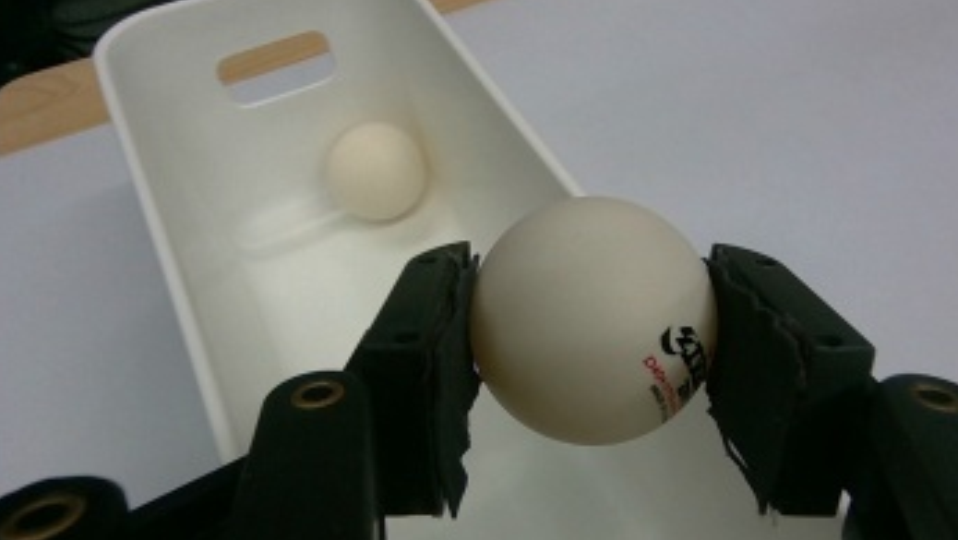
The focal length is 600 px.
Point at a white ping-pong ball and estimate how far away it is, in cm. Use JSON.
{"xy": [377, 170], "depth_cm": 23.8}
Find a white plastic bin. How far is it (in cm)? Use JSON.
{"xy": [278, 267], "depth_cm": 24.7}
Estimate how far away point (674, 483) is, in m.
0.18
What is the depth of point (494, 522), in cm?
19.4
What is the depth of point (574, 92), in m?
0.31
